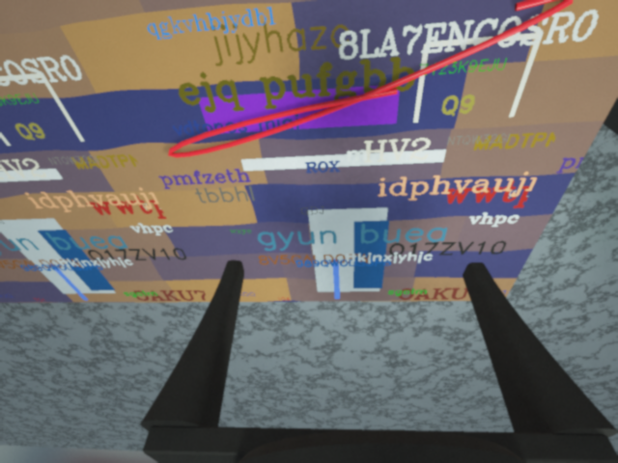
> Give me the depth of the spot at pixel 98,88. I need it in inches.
Roughly 8.8 in.
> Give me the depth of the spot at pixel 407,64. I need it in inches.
Roughly 8.0 in.
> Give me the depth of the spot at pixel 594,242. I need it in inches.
Roughly 49.4 in.
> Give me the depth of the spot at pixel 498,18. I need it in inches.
Roughly 7.2 in.
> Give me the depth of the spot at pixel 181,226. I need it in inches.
Roughly 12.2 in.
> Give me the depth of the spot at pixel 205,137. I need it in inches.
Roughly 9.5 in.
